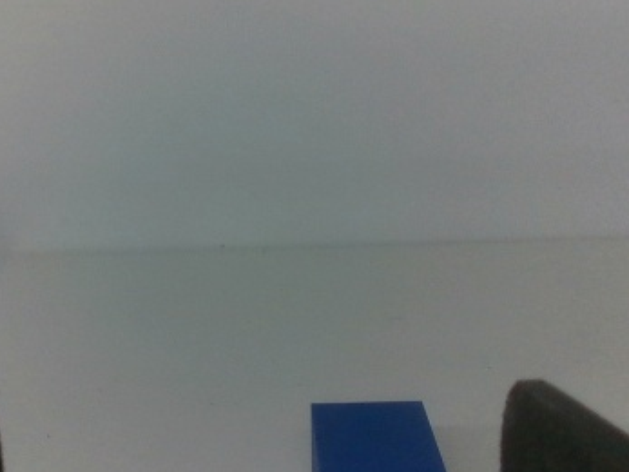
Q: Does pixel (309, 393) sit beyond the 90 centimeters mark from the camera?
A: No
Q: Would you say pixel (591, 438) is behind pixel (69, 184), depth-wise, from the camera's view?
A: No
Q: Tell me how far into the scene pixel (439, 236) sits, measured from the camera.
A: Approximately 65.1 centimeters
Q: checking depth order, pixel (173, 138) or pixel (200, 396) nearer the camera?
A: Pixel (200, 396)
Q: Along the viewing direction, how far away is pixel (332, 413)?
A: Approximately 35.7 centimeters
Q: what's the real distance pixel (200, 396) to pixel (309, 393)
A: Approximately 6.2 centimeters
